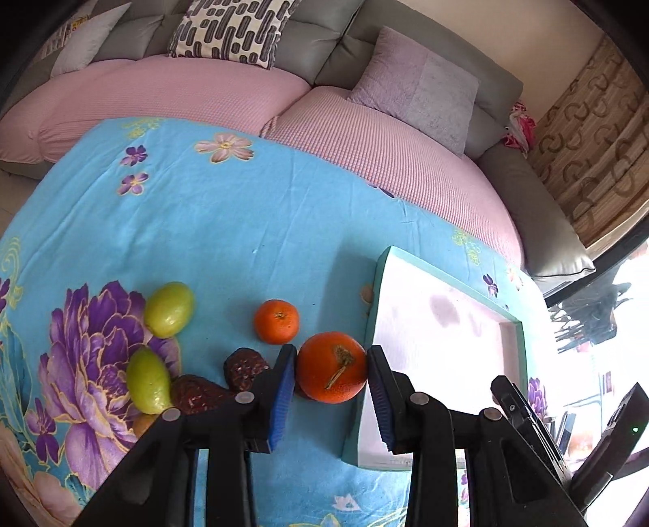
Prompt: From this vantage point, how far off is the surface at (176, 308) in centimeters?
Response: 16.7

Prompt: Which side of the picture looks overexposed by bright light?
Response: The lower right side looks overexposed.

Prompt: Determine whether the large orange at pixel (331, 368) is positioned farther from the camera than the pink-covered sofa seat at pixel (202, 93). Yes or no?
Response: No.

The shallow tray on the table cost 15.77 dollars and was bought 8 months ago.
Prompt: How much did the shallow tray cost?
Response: The shallow tray cost 15.77 dollars.

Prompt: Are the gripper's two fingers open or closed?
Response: The gripper is open, with a gap between its fingertips.

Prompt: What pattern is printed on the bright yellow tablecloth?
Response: Flowers, but the tablecloth is blue

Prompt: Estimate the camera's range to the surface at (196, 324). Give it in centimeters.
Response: 19.1

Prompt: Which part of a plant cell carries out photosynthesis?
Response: The chloroplast

